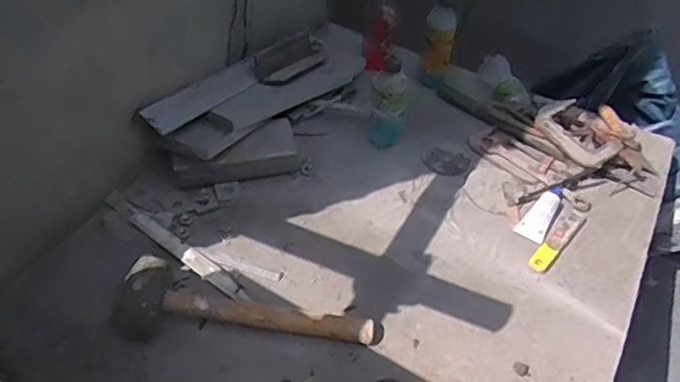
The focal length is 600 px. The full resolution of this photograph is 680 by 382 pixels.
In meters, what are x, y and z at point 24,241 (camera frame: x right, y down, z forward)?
(-0.409, 0.065, 0.776)

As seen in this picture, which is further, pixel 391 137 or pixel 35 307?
pixel 391 137

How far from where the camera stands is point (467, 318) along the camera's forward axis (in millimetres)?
845

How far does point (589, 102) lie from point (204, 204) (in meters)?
0.77

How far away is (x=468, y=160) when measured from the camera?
107.5 cm

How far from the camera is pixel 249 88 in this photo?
1.04m

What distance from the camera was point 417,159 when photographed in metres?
1.06

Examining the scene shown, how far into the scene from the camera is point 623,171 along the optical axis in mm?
1039

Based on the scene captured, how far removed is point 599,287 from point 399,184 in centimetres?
34.6

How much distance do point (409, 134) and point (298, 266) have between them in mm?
349

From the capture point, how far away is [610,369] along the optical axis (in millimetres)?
801

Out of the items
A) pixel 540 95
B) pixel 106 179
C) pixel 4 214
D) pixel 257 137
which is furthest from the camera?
pixel 540 95

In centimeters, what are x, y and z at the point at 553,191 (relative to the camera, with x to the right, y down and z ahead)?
(35.4, 0.1, 99.3)

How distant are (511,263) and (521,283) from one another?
1.46 inches

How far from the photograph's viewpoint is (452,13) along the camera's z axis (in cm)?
109.9

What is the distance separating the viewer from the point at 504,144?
3.553 feet

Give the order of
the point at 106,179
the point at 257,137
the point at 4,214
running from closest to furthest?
the point at 4,214 → the point at 106,179 → the point at 257,137

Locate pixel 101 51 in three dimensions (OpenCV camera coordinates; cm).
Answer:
(-32.0, -18.8, 80.6)

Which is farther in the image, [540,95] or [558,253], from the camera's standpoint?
[540,95]

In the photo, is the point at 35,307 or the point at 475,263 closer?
the point at 35,307

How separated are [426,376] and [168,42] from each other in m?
0.61

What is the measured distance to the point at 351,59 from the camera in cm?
121.6

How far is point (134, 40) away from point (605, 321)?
785mm
